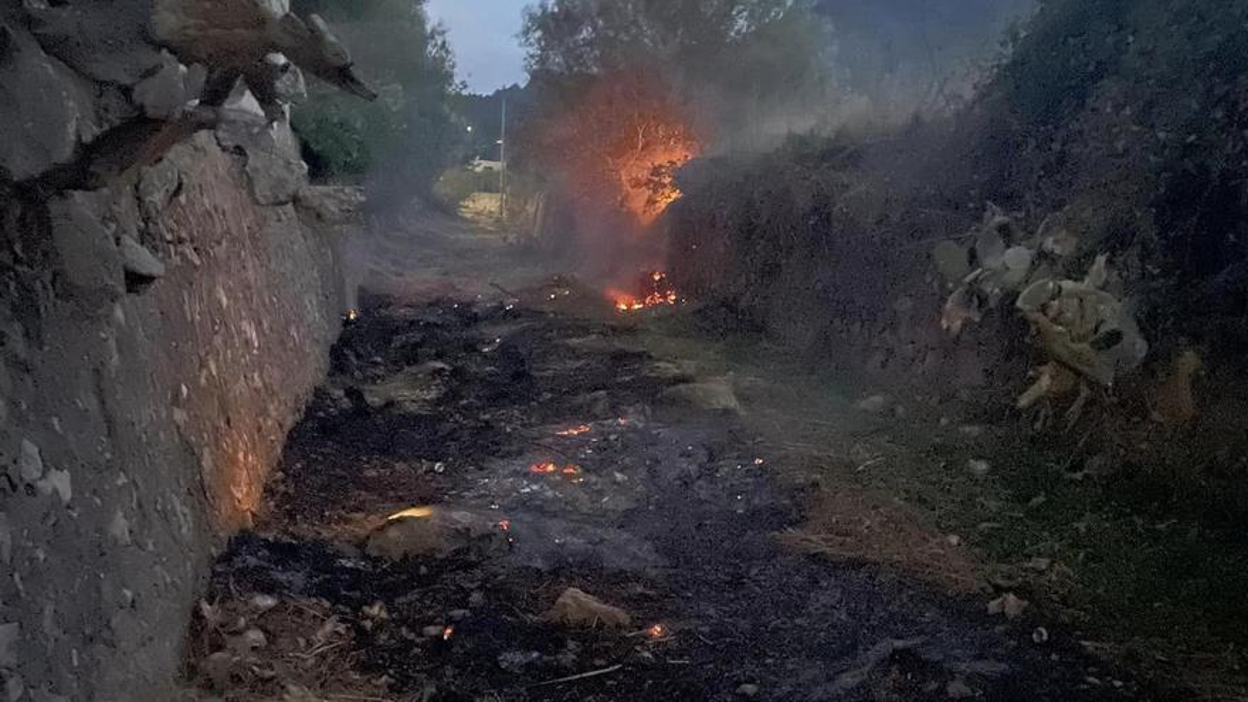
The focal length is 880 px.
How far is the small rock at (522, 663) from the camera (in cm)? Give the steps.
Opposite edges: (496, 659), (541, 662)
True size ≈ 18.6 cm
Size in the image = √((541 − 496)² + (662 − 659)²) = 45 px
Distance = focal length × true size ÷ size in the image = 880 × 18.6 ÷ 45 = 363.7 cm
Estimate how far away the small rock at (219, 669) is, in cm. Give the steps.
Opposite edges: (219, 651), (219, 688)
True size ≈ 14.1 cm
Size in the image = 688 − 651 = 37 px
Distance = focal length × true size ÷ size in the image = 880 × 14.1 ÷ 37 = 335.4 cm
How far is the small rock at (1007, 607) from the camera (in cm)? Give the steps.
Opposite edges: (989, 601), (1025, 609)
True size ≈ 16.9 cm
Size in the image = √((1025 − 989)² + (609 − 601)²) = 37 px
Distance = focal length × true size ÷ size in the image = 880 × 16.9 ÷ 37 = 401.9 cm
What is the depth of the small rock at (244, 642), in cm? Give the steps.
Opposite edges: (229, 649), (263, 633)
True size ≈ 15.2 cm
Size in the image = √((263 − 229)² + (649 − 633)²) = 38 px
Distance = focal length × true size ÷ size in the image = 880 × 15.2 ÷ 38 = 352.0 cm
